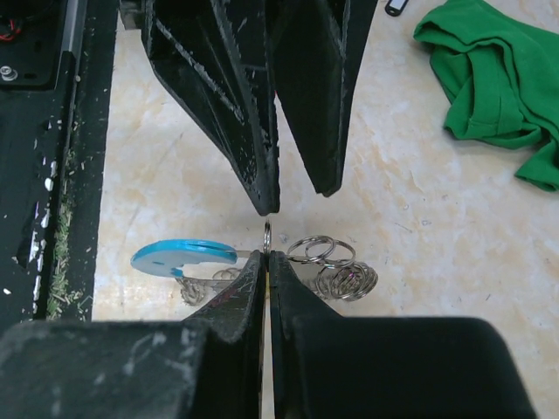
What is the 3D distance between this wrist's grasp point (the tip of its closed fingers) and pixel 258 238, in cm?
16.8

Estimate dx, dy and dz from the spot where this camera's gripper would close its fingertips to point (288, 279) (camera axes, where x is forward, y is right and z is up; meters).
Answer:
(-0.042, 0.007, -0.001)

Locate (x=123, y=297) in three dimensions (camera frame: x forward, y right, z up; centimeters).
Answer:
(28.6, -13.1, -7.1)

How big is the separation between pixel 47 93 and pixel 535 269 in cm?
51.6

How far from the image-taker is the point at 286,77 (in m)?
0.147

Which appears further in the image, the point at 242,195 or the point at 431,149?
the point at 431,149

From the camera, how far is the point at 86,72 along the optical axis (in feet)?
1.176

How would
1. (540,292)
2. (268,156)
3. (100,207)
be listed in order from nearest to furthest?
(268,156) → (100,207) → (540,292)

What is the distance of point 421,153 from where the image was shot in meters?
0.367

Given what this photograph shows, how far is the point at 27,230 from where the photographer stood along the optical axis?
11.42 inches

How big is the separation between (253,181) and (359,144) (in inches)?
10.10

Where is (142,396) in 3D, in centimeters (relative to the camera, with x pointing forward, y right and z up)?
(3.0, -1.2, -1.6)

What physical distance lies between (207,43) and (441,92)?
0.357 meters

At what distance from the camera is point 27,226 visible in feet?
0.954

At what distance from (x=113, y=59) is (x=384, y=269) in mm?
354

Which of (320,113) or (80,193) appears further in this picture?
(80,193)

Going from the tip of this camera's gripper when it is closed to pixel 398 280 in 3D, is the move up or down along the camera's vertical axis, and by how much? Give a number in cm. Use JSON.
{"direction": "down", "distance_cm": 4.4}

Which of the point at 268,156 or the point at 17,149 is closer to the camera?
the point at 268,156

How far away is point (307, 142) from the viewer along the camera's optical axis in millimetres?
148

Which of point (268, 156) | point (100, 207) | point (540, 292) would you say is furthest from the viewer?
point (540, 292)

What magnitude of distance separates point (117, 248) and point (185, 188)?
0.262 feet

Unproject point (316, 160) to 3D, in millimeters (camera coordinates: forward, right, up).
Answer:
(145, 16, 22)

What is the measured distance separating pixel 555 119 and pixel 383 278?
9.84 inches

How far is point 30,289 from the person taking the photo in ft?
0.906

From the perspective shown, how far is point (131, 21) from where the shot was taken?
0.428 feet

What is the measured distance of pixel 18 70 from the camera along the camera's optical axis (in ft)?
1.061

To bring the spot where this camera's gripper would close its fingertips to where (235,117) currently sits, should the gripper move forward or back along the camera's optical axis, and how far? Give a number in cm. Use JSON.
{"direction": "back", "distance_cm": 2.6}
